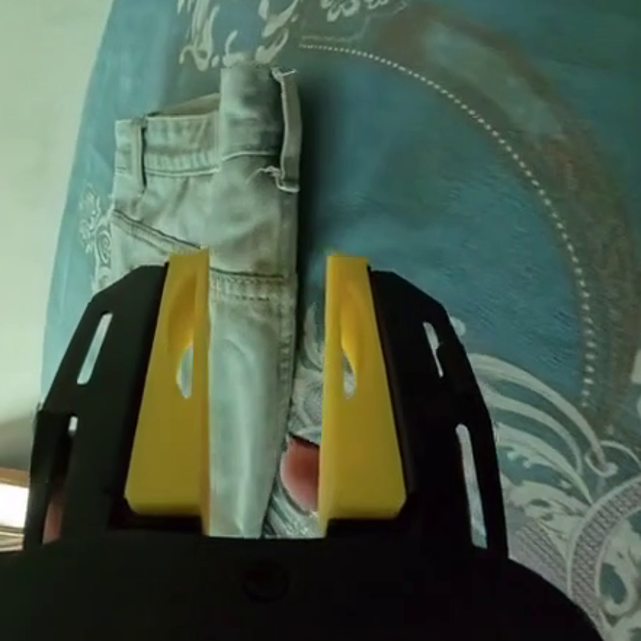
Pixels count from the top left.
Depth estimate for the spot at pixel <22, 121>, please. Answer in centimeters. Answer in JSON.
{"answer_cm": 59.9}
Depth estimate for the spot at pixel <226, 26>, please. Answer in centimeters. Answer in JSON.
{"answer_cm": 30.4}
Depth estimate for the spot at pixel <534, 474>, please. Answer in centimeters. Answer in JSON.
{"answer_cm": 16.9}
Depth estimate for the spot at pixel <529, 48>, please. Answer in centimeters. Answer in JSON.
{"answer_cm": 14.6}
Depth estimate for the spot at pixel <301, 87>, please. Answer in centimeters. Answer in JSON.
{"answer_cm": 24.7}
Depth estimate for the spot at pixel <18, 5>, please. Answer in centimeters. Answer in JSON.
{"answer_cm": 45.7}
